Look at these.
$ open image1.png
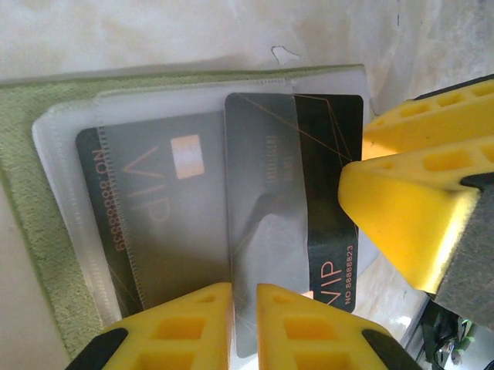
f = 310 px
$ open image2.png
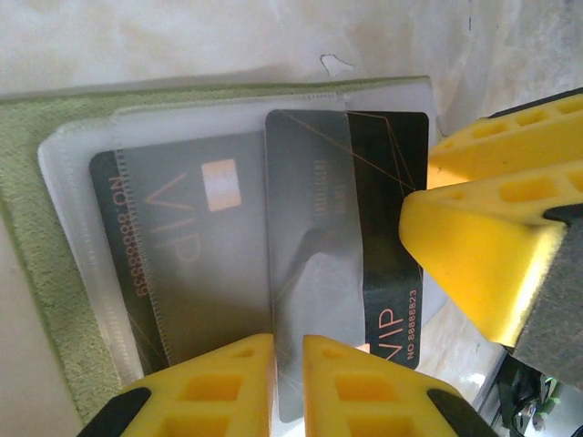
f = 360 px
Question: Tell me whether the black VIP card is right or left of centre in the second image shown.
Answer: Left.

